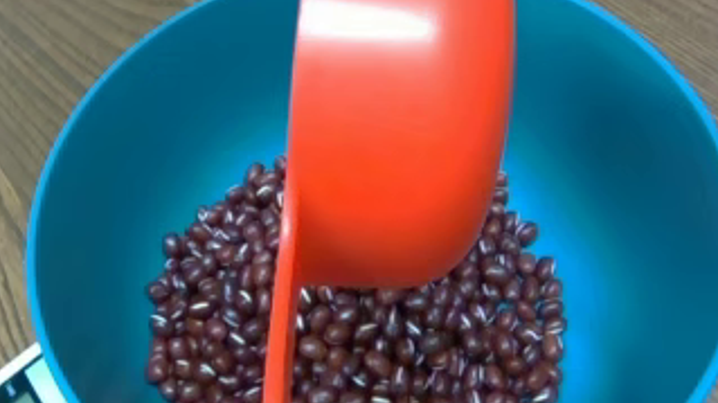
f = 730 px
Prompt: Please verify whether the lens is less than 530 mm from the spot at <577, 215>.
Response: Yep.

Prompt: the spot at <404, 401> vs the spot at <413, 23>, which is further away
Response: The spot at <404, 401>.

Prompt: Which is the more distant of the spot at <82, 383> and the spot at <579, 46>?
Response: The spot at <579, 46>.

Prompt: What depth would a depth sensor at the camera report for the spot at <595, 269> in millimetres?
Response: 218 mm.

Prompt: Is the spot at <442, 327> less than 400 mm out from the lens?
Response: Yep.

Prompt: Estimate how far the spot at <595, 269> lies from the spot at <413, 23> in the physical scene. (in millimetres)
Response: 138 mm.

